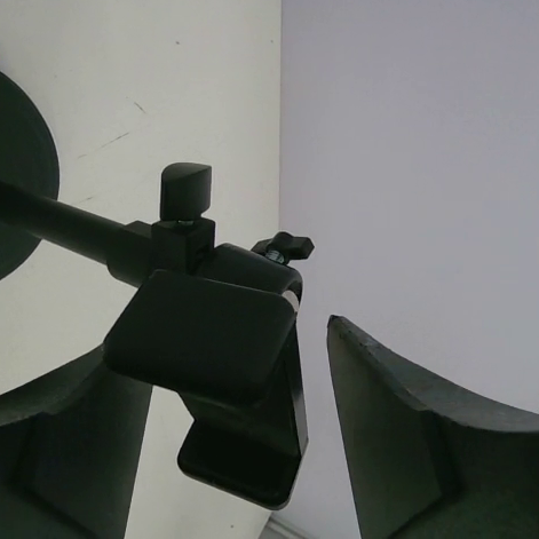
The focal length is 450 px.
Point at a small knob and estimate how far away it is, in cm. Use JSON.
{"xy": [187, 181], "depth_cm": 13.0}
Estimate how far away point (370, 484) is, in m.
0.096
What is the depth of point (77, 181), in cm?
28.1
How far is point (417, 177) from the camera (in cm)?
44.7
